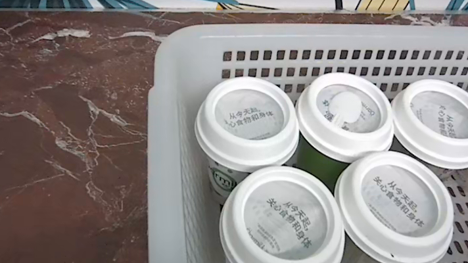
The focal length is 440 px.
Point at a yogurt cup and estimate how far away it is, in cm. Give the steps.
Pixel: (395, 202)
Endpoints: (344, 221), (453, 218)
Size in the image = √((453 − 344)² + (221 − 218)²) = 109 px
Physical size ≈ 6.6 cm
Distance from the camera = focal length × physical size ÷ size in the image = 440 × 6.6 ÷ 109 = 26.6 cm
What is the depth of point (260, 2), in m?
0.567
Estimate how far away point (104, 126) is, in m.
0.389
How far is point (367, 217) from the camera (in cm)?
25.8
